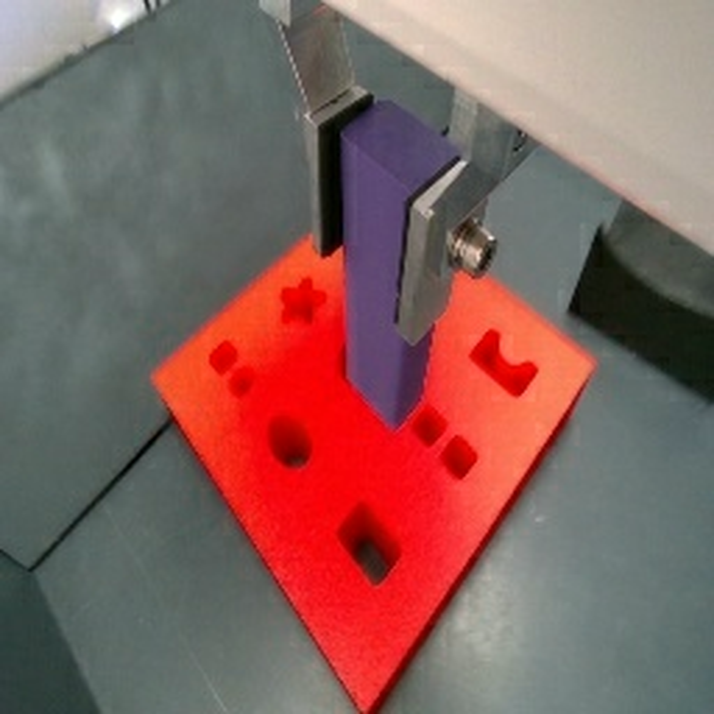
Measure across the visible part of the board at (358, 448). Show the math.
Real span ≈ 23.6 cm
Opposite edges: (195, 337), (487, 537)
Span in pixels = √((487 - 195)² + (537 - 337)²) = 354 px
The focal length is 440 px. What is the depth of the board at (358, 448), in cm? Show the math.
Depth = focal length · real span / span in pixels = 440 · 23.6 / 354 = 29.3 cm
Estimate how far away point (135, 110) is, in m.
0.35
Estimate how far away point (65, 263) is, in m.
0.33
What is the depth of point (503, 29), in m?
0.07
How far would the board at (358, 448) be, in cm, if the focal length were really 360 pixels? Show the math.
Depth = focal length · real span / span in pixels = 360 · 23.6 / 354 = 24.0 cm
